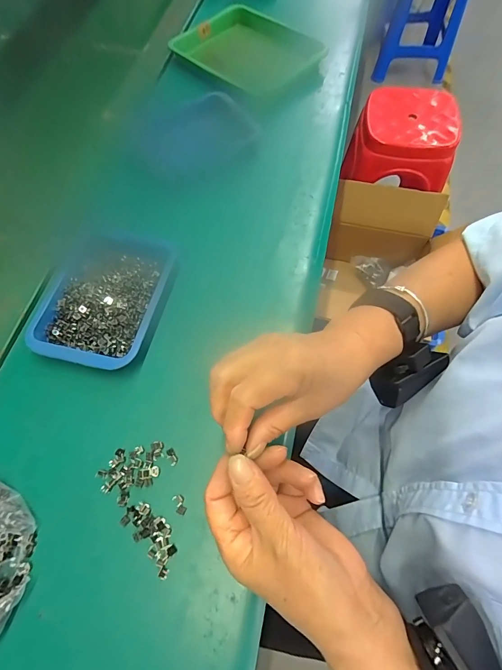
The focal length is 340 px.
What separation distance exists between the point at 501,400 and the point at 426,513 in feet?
0.307

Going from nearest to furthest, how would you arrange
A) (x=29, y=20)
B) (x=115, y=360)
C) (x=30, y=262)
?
1. (x=115, y=360)
2. (x=30, y=262)
3. (x=29, y=20)

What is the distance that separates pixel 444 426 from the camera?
0.273 metres

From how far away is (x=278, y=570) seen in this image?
19.8cm

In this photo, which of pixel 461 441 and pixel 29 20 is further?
pixel 29 20

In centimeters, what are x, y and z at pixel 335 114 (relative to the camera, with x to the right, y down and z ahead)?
(12.2, -32.1, 49.8)

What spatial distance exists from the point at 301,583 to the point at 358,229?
1105 millimetres

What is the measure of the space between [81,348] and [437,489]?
334 millimetres

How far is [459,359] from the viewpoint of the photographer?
0.279 meters

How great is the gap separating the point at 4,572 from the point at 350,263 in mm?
1196

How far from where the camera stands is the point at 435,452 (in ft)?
0.897

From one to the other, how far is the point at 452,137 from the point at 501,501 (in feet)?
3.466

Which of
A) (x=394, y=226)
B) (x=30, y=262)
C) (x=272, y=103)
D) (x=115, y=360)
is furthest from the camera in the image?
(x=394, y=226)

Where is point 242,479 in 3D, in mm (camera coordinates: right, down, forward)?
(-5, 91, 216)

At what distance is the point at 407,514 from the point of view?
263 mm

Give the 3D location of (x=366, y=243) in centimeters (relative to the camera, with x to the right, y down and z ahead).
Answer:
(39.5, -31.4, 116.9)

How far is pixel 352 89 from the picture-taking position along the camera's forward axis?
0.527 m

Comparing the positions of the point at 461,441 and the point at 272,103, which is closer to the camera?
the point at 461,441

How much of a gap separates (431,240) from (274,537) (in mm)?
1116

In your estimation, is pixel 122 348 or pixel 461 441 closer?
pixel 461 441

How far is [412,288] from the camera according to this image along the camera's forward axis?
320 millimetres

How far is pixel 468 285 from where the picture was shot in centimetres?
30.5

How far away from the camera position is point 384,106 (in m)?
0.988
